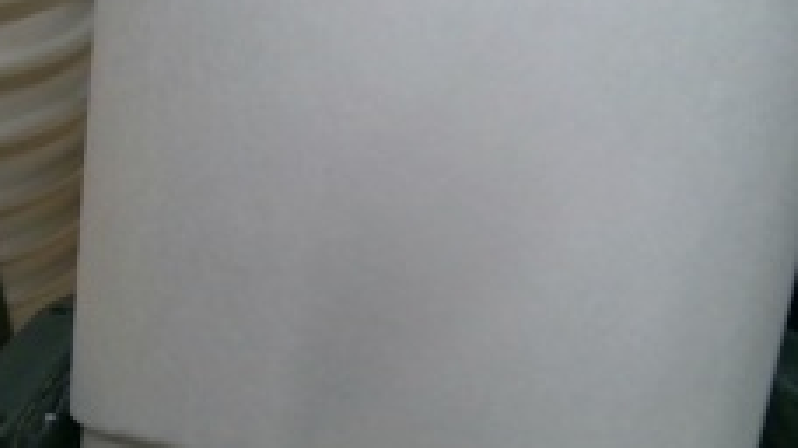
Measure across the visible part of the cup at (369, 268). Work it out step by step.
Actual size ≈ 6.0 cm
Edge pixels: (83, 249), (788, 298)
Size in the image = √((788 - 83)² + (298 - 249)²) = 707 px
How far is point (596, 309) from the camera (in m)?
0.055
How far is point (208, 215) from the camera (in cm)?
5.8
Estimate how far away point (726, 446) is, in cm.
6.2
